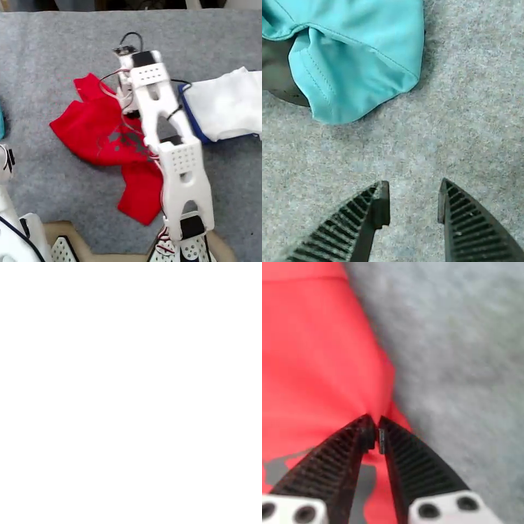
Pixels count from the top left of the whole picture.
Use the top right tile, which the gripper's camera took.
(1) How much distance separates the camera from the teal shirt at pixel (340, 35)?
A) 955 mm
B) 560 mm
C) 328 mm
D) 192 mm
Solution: D
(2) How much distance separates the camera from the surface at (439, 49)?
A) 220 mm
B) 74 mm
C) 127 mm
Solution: A
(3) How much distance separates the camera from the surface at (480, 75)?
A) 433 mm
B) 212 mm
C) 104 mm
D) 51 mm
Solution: B
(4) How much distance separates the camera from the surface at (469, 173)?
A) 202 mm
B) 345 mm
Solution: A
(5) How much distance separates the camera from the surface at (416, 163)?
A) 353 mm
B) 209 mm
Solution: B
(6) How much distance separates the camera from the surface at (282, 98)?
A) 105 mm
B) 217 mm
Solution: B
